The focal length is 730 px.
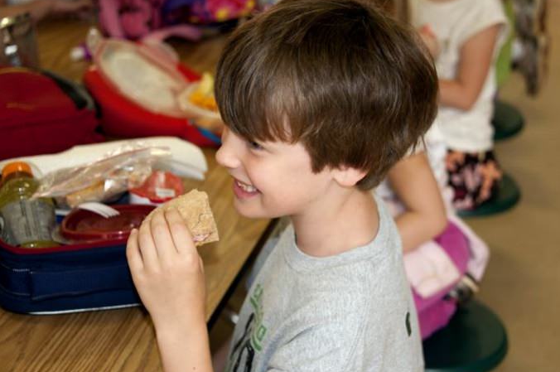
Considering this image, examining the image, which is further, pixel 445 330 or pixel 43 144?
pixel 445 330

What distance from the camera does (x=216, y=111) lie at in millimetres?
1466

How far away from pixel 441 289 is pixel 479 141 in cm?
98

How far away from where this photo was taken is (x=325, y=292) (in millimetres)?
947

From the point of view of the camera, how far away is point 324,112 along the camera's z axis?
2.91 feet

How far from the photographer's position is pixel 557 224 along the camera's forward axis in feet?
8.74

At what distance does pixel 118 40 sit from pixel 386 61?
0.94 metres

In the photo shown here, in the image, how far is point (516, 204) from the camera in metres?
2.77

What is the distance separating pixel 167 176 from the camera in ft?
3.85

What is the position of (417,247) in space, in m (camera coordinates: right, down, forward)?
(0.28, 0.13, 1.49)

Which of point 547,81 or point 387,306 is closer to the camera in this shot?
point 387,306

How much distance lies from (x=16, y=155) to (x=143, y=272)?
19.7 inches

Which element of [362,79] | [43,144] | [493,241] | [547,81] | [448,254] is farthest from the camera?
[547,81]

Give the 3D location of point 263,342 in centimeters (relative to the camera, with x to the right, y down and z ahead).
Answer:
(-2, 22, 103)

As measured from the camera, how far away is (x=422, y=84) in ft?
3.12

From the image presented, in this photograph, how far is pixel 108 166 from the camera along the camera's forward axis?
1168mm

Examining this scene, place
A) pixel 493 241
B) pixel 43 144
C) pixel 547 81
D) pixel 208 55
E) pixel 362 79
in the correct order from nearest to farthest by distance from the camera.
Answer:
pixel 362 79 → pixel 43 144 → pixel 208 55 → pixel 493 241 → pixel 547 81

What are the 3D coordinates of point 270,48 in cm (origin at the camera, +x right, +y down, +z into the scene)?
(-1, -17, 89)

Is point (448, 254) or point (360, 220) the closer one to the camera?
point (360, 220)

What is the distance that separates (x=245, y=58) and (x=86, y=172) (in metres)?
0.38

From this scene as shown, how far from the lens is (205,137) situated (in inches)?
56.7

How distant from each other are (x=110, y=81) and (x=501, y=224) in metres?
1.66

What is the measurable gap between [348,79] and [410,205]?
570 mm
